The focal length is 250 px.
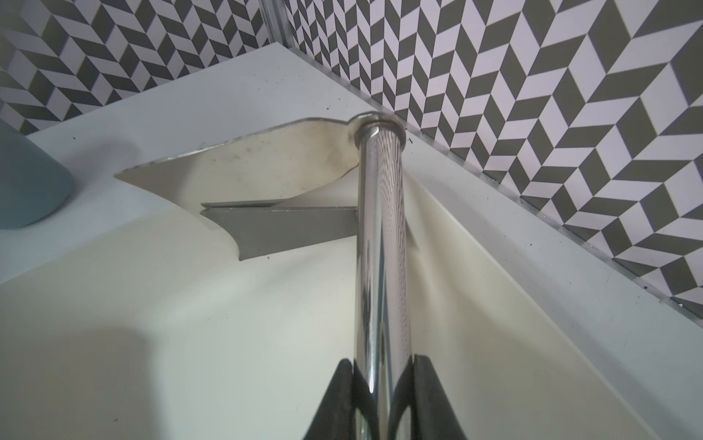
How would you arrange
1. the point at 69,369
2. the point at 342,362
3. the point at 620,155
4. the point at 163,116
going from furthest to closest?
1. the point at 163,116
2. the point at 620,155
3. the point at 69,369
4. the point at 342,362

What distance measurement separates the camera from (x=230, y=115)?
1.117 ft

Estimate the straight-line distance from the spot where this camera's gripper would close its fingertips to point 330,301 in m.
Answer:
0.114

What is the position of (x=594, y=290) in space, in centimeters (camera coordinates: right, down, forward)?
(21.8, 5.6, 22.9)

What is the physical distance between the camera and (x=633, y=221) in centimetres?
21.6

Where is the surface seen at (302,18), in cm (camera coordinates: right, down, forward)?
(-10.2, -34.1, 43.4)

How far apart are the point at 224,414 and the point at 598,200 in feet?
1.141

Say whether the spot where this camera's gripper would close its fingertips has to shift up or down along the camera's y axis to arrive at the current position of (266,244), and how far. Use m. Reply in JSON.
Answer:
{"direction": "up", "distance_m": 0.037}

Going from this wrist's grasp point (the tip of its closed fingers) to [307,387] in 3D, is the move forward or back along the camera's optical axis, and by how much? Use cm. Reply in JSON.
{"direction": "forward", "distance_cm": 7.6}

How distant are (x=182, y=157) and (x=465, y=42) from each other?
26.8cm

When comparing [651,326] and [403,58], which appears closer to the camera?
[651,326]

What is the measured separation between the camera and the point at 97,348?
0.584 ft

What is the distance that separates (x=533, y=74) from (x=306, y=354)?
289 millimetres

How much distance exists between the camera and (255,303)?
202mm

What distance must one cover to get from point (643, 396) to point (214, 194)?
330 mm

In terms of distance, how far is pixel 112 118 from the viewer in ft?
1.093

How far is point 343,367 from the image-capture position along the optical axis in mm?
84

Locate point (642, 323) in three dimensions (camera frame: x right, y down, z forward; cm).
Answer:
(24.6, 7.9, 21.4)

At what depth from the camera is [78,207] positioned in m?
0.249

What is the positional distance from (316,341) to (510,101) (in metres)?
0.272

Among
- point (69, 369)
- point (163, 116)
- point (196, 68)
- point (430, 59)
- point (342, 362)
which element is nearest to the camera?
point (342, 362)

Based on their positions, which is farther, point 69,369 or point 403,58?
point 403,58

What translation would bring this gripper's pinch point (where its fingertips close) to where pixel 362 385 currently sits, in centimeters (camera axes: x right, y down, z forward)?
(-0.5, -0.6, -2.0)

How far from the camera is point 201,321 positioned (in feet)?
0.634

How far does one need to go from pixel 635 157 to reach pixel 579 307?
12.4 cm

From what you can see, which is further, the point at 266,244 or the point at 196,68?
the point at 196,68

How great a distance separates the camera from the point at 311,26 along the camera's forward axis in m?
0.429
